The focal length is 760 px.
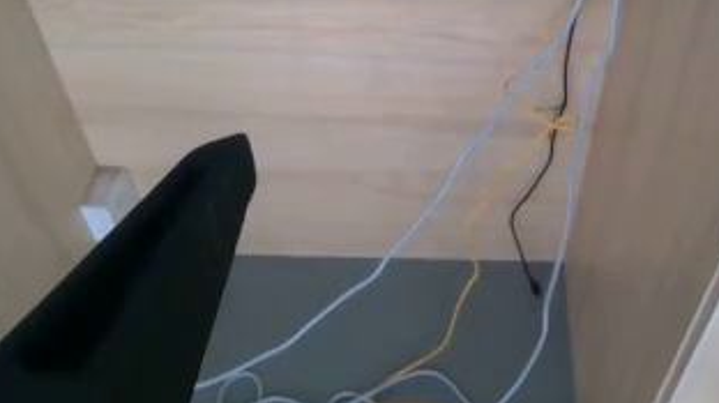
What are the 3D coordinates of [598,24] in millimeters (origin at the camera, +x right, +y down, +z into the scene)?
(268, -198, 839)

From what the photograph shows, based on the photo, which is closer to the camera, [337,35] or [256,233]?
[337,35]

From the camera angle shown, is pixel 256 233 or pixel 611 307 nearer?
pixel 611 307

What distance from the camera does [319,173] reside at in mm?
1097

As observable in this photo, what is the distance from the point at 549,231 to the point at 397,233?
0.226 meters

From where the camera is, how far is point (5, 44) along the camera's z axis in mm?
920

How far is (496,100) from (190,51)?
0.374 meters

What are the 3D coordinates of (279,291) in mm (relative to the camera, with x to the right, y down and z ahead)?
(-110, 135, 1185)

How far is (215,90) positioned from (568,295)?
0.560 metres

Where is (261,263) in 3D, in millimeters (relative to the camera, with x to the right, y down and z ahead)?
(-141, 97, 1220)

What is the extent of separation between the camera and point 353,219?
45.57 inches

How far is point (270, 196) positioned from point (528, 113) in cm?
39.6

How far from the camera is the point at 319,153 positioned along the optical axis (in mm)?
1067

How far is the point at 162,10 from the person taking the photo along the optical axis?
0.939 metres

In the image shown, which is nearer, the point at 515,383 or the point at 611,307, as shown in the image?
the point at 611,307

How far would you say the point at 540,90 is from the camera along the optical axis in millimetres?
930

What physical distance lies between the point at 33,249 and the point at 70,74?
217 millimetres

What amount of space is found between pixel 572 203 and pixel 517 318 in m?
0.187

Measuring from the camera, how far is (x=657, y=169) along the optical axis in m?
0.667

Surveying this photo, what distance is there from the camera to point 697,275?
56.0cm

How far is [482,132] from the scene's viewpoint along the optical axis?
1.000m
